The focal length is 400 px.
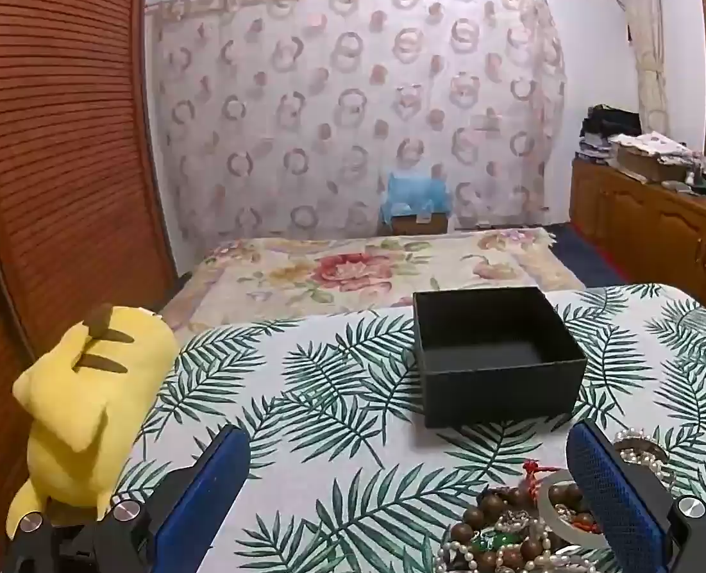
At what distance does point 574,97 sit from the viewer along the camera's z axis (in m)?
1.875

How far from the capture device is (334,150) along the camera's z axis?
6.806ft

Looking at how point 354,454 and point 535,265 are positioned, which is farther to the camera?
point 535,265

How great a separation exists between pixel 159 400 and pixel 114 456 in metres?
0.224

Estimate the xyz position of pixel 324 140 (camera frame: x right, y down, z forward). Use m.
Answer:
(-0.170, -0.796, 2.050)

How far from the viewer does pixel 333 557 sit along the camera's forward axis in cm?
20.0

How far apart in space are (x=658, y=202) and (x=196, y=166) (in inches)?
93.56

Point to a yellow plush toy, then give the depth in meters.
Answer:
(83,411), 0.432 meters

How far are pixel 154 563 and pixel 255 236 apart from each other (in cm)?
229.6

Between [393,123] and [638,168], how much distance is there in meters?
1.299

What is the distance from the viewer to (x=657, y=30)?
1.332 m

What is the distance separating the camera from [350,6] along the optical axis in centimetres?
174.1

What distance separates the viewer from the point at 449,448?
27.0 centimetres

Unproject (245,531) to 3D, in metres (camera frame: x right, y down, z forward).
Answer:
(-0.078, 0.161, 0.222)

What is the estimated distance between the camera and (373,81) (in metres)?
1.925

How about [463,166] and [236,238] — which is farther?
[236,238]

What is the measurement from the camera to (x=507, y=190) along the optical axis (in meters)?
2.110

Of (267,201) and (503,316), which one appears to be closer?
(503,316)
